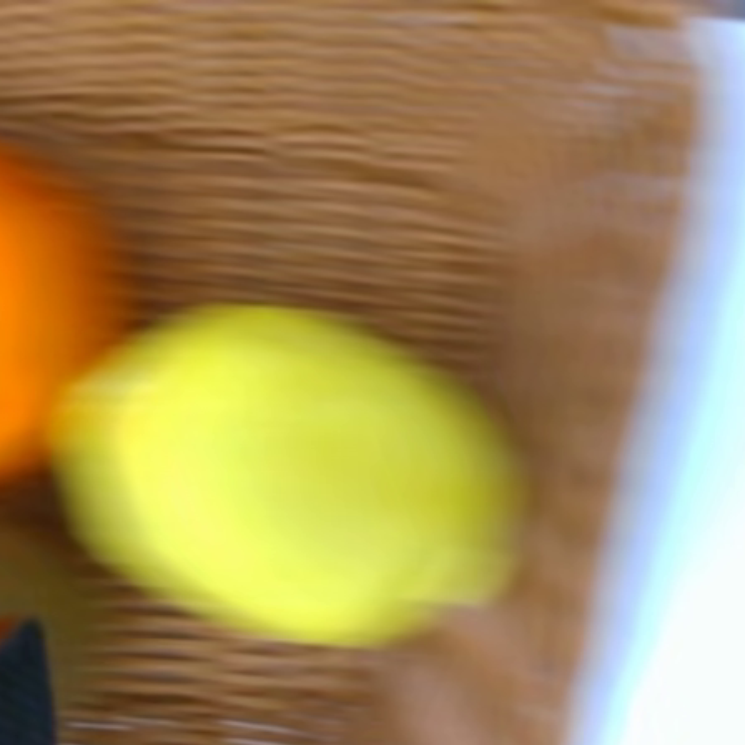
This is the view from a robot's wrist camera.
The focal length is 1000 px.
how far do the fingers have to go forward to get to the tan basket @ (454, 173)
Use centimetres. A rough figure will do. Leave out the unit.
15
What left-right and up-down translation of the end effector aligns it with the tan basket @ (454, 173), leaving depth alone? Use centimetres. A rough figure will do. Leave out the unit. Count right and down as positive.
(2, -3)
